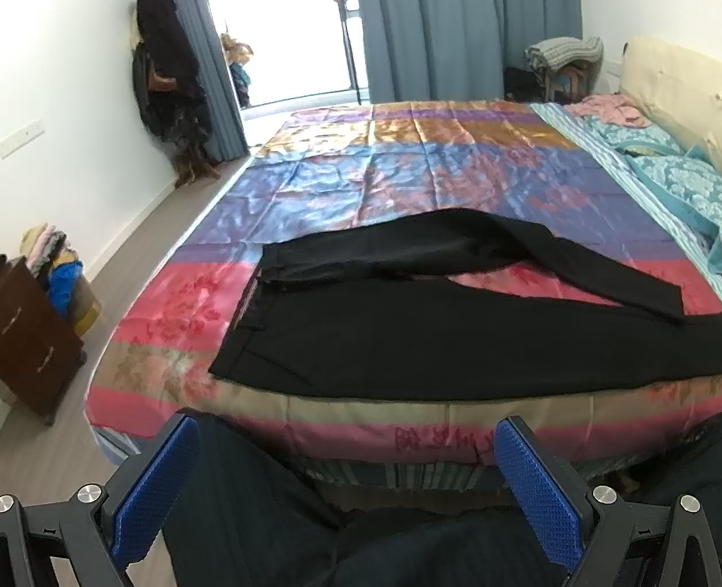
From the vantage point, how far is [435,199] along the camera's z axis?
79.5 centimetres

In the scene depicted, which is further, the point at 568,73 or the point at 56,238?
the point at 568,73

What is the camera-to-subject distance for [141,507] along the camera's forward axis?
63mm

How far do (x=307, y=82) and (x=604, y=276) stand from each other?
333.1 cm

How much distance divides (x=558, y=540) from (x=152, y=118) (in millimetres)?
2646

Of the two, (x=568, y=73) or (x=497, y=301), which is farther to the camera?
(x=568, y=73)

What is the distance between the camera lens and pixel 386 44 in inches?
76.41

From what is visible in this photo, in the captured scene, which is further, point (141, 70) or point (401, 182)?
point (141, 70)

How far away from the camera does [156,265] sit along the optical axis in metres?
1.56

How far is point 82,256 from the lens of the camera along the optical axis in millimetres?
1537

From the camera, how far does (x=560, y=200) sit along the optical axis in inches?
30.01

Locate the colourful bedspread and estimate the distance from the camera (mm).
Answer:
(407, 177), 895 mm

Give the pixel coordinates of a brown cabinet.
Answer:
[22,338]

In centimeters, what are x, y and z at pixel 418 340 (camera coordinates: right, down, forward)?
(7.6, 6.1, 45.7)

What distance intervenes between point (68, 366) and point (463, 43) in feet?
8.96

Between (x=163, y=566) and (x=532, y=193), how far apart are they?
4.166ft

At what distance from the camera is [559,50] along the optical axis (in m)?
1.56

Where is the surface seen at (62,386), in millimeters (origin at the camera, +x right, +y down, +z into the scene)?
(-1150, 338, 963)

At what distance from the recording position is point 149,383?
1.479ft
